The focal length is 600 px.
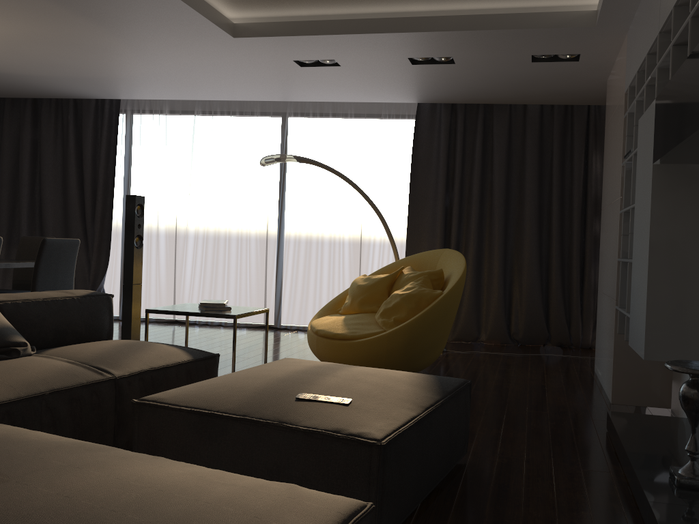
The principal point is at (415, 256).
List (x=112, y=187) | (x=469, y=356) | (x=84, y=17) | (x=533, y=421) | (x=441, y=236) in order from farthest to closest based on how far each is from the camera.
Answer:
(x=112, y=187) > (x=441, y=236) > (x=469, y=356) > (x=84, y=17) > (x=533, y=421)

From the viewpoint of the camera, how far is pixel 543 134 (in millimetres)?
6271

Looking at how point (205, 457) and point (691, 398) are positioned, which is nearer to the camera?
point (205, 457)

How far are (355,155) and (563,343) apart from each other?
10.2ft

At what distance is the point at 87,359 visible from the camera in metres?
2.77

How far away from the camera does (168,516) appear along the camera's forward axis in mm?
1256

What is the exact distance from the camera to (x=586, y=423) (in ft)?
11.7

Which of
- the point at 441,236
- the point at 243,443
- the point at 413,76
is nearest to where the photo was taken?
the point at 243,443

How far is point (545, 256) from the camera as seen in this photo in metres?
6.36

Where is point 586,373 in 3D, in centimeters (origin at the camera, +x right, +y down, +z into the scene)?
(144, 99, 506)

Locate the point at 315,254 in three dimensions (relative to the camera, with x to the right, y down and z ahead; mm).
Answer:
(-1144, -22, 6879)

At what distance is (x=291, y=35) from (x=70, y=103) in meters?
3.96

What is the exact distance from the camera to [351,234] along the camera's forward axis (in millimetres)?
6802

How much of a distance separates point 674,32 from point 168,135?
596 centimetres

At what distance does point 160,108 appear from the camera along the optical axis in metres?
6.98

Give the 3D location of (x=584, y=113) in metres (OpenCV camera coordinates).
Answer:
(1.72, -1.45, 6.11)

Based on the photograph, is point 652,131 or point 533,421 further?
point 533,421

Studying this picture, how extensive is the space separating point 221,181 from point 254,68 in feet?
6.77

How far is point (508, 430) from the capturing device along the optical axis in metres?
3.35

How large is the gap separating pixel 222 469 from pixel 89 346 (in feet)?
4.41

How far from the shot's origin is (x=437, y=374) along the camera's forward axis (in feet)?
15.7

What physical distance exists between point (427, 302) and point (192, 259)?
12.8 ft
